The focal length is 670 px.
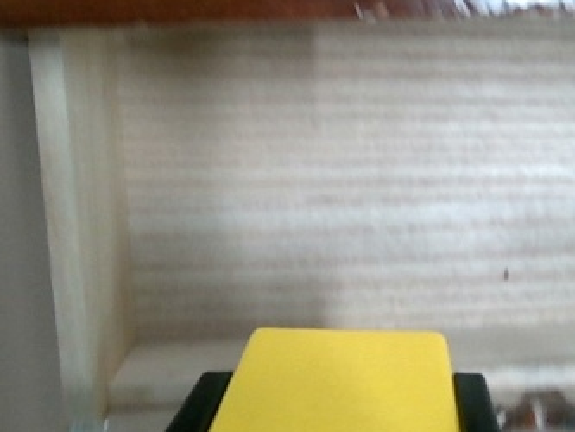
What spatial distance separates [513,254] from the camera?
26.6 centimetres

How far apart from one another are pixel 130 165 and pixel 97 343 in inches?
2.74

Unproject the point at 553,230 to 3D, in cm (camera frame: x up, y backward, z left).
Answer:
(-0.6, -26.3, -10.9)

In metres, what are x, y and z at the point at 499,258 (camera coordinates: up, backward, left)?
(-0.018, -0.267, -0.087)

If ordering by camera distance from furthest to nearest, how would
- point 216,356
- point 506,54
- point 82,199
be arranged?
1. point 216,356
2. point 506,54
3. point 82,199

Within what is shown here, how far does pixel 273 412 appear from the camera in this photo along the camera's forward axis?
0.138 metres

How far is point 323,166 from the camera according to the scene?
264mm

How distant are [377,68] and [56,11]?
4.83 inches

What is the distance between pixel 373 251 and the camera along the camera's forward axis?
0.887 feet

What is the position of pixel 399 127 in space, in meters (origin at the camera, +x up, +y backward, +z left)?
(0.035, -0.259, -0.044)

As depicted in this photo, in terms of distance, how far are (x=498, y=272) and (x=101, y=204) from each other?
0.506ft

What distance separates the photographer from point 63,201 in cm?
21.6

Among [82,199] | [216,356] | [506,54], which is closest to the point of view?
[82,199]

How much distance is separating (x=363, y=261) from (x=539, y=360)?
78 millimetres

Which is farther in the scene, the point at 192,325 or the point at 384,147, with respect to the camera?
the point at 192,325

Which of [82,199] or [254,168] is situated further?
[254,168]

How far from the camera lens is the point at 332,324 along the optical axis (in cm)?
27.8

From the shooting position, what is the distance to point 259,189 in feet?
0.880

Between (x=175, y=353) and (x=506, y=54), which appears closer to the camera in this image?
(x=506, y=54)

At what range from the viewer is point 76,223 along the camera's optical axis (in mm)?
219

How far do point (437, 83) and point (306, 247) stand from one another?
0.084 m

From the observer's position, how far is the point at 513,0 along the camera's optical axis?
164 millimetres

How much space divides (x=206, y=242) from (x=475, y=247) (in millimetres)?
108
